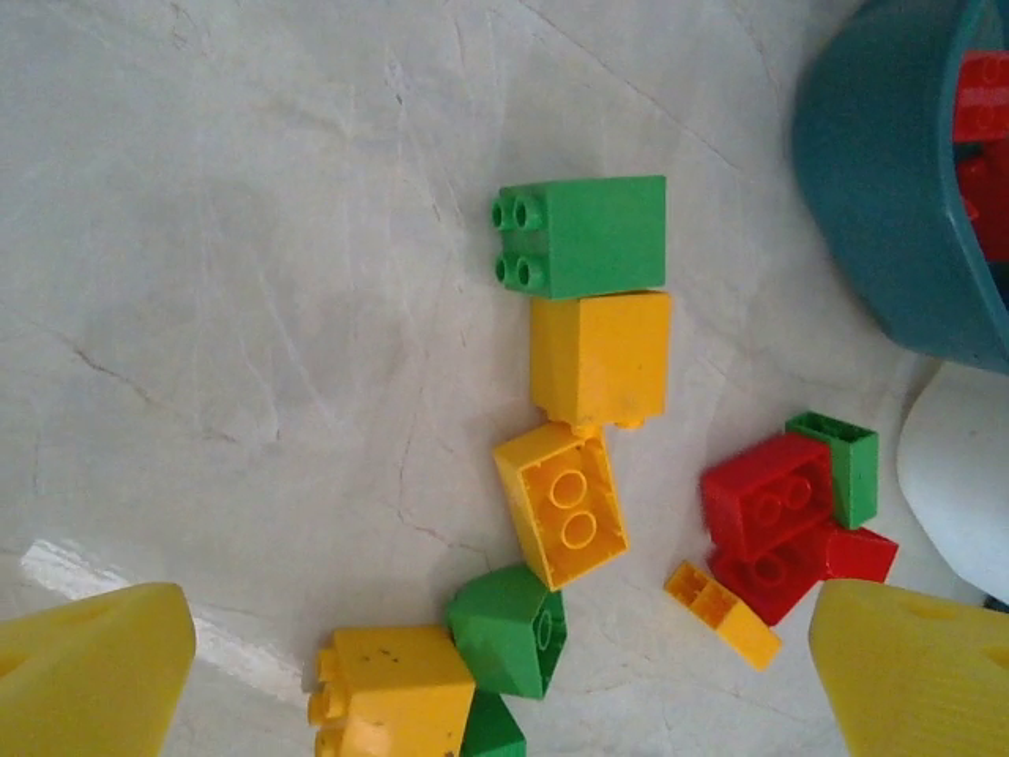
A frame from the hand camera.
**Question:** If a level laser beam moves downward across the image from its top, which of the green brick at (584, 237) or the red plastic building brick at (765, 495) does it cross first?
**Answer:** the green brick

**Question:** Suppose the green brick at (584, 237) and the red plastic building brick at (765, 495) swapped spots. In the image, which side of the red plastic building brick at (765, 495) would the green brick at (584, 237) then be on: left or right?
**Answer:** right

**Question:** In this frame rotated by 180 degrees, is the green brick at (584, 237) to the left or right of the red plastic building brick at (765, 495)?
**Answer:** right

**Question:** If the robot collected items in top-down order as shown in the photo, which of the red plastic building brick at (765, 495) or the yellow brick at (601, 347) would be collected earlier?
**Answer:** the yellow brick

